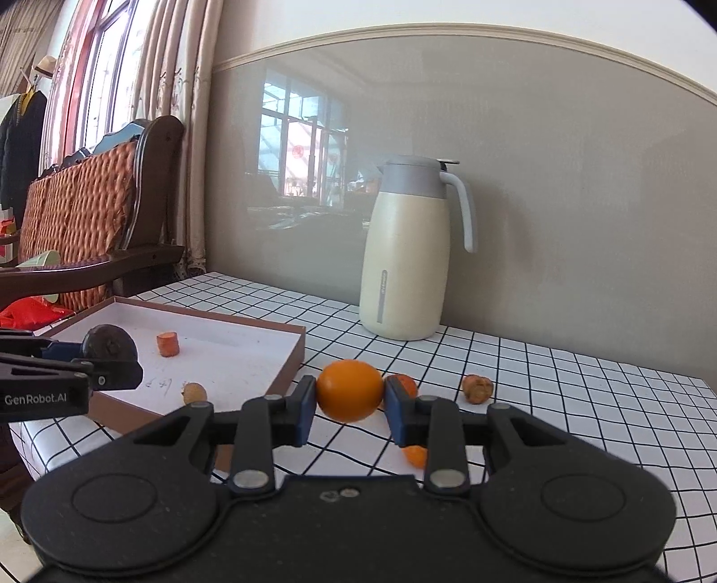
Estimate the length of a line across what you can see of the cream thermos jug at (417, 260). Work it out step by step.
Real size ≈ 26.8 cm
Edges: (405, 340), (434, 159)
Apparent size = √((434 − 405)² + (340 − 159)²) = 183 px
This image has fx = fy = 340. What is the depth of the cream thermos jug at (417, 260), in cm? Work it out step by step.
Distance from the camera = focal length × real size / apparent size = 340 × 26.8 / 183 = 49.8 cm
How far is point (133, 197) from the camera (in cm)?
65.1
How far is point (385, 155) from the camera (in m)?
0.571
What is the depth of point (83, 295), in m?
0.696
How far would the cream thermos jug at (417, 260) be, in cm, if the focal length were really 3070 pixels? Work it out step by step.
Distance from the camera = focal length × real size / apparent size = 3070 × 26.8 / 183 = 449.6 cm
